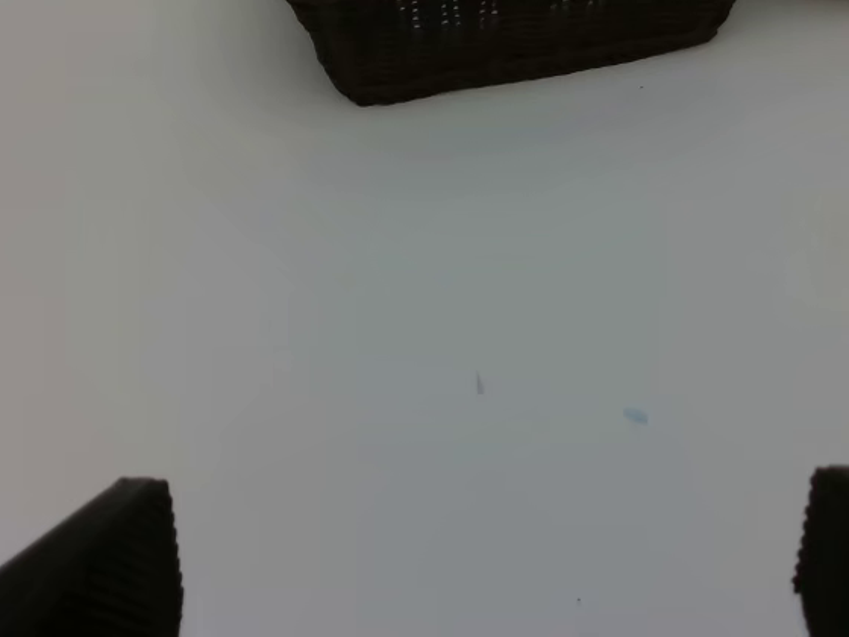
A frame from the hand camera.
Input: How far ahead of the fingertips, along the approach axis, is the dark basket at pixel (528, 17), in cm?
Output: 41.6 centimetres
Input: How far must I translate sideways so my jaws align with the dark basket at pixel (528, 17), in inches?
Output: right by 1.4 inches
